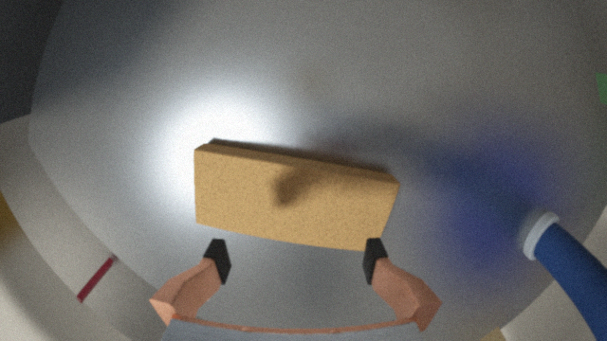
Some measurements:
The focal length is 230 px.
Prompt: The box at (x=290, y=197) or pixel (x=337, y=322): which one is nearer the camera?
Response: box at (x=290, y=197)

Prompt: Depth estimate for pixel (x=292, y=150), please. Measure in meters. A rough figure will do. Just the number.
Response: 0.19

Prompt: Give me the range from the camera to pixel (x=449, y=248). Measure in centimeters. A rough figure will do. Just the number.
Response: 23

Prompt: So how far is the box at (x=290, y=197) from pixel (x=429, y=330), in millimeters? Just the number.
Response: 394

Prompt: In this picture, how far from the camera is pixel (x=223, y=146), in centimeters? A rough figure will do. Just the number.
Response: 19

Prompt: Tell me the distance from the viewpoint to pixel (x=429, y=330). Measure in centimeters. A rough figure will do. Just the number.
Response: 31

